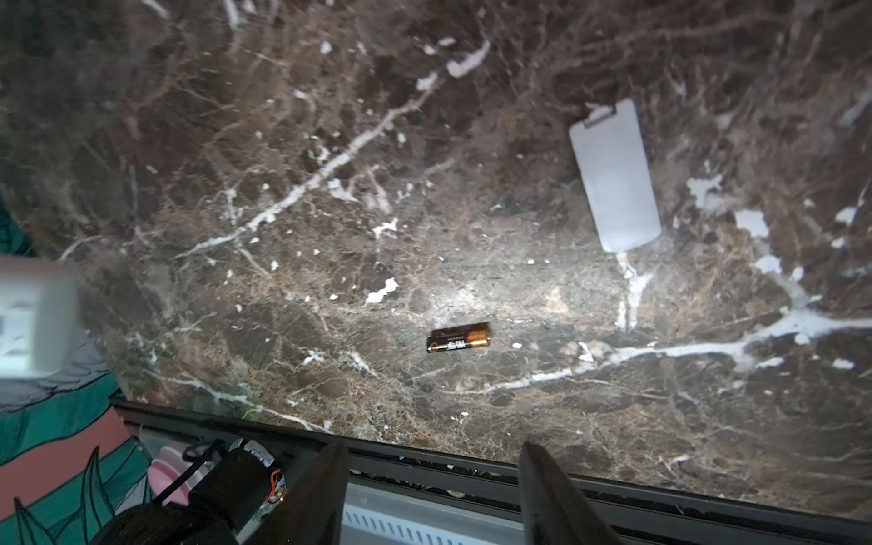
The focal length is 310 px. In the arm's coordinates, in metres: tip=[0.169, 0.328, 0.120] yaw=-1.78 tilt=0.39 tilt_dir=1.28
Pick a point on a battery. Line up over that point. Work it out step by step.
Battery: at (470, 335)
Going straight down, the gripper lands at: (496, 296)
Offset right in the image ≈ -0.013 m
Offset up in the image ≈ -0.024 m
Image right, in the arm's axes = (cos(yaw), sin(yaw)) = (cos(-1.78), sin(-1.78)) = (-0.208, -0.978)
Image up, in the arm's axes = (-sin(yaw), cos(yaw)) = (0.978, -0.208)
Move = offset right * image right + offset up * image up = -0.013 * (-0.208, -0.978) + (-0.024) * (0.978, -0.208) = (-0.021, 0.018) m
New position = tip + move = (0.169, 0.328) + (-0.021, 0.018) = (0.148, 0.346) m
Length of the move = sqrt((-0.021)^2 + 0.018^2) = 0.028 m
Lined up before moving (within 0.02 m)? 0.028 >= 0.02, so no
